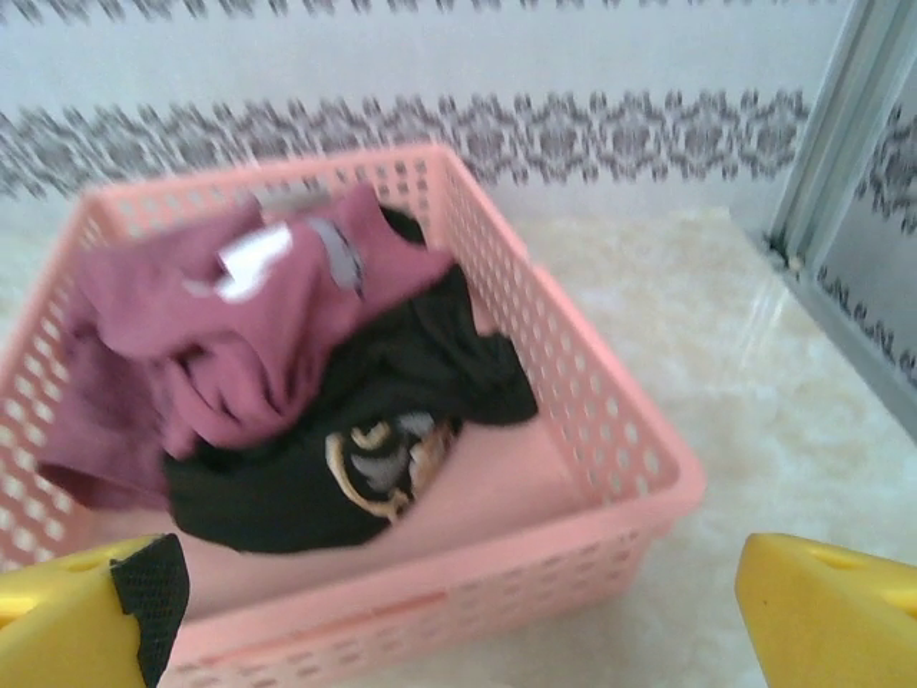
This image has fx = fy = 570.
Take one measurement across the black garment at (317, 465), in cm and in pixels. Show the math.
Physical size ≈ 18.5 cm
Opposite edges: (206, 539), (507, 340)
Apparent size = √((507 − 206)² + (539 − 340)²) = 361 px
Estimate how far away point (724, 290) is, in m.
0.410
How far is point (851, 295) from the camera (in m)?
0.450
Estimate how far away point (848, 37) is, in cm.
41.0
